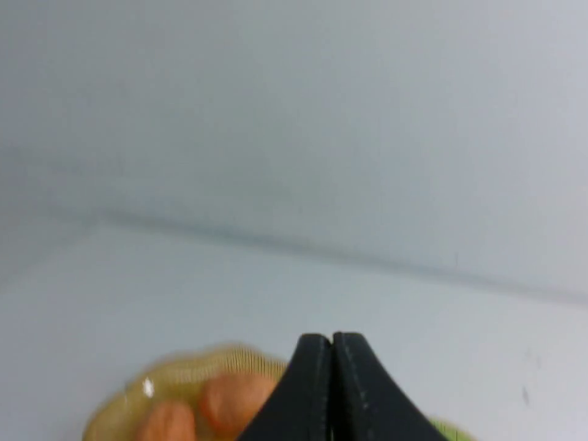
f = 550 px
Measured from the camera, the blurred amber plate located at 179,374 is 578 millimetres away.
Measured from the camera, pixel 239,229 is 812 millimetres away.
Measured from the camera, pixel 101,31 is 677 millimetres away.
Measured from the camera, pixel 86,119 is 762 millimetres away.
Measured from the camera, pixel 315,179 is 720 millimetres away.
Measured from the camera, pixel 137,117 is 735 millimetres away.
The image puts pixel 449,386 at a depth of 599 millimetres.
